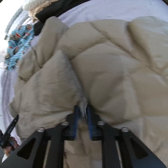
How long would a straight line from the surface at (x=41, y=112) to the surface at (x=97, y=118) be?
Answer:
11.0 cm
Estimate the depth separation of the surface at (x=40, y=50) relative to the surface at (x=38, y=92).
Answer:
2.1 cm
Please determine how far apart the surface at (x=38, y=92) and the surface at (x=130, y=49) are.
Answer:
17.6 cm
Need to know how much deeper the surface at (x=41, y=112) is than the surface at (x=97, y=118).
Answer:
4.5 cm
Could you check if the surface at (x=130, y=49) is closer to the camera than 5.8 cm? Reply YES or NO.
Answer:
NO
